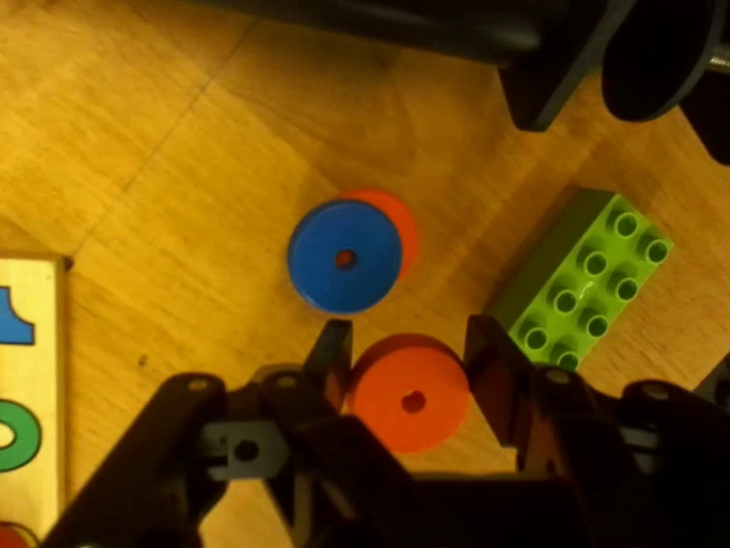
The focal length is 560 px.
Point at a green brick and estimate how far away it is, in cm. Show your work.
Position in the image: (578, 288)
Endpoints: (537, 245), (620, 313)
Size in pixels = √((620 - 537)² + (313 - 245)²) = 107 px
Real size ≈ 3.6 cm
Depth = focal length · real size / size in pixels = 560 · 3.6 / 107 = 18.8 cm
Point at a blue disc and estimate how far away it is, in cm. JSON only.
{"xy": [341, 255], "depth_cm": 17.6}
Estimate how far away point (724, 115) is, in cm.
16.3
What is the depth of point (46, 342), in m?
0.18
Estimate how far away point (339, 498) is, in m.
0.09
